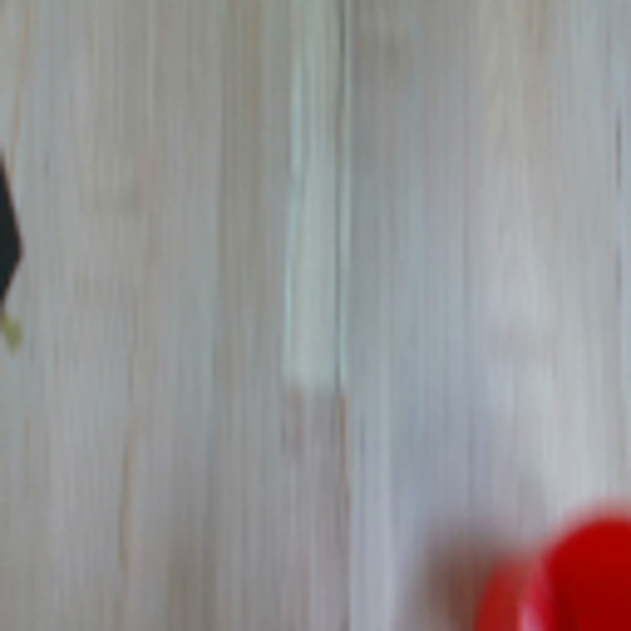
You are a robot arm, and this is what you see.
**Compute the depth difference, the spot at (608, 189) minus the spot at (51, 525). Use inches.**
1.8 in behind.

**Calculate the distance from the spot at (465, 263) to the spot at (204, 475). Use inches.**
Just about 6.2 in.

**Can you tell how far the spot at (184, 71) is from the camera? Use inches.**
Around 12.7 in.

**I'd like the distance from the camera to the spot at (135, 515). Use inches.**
Maybe 11.5 in.

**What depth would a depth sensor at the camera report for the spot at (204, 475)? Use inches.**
11.7 in or so.

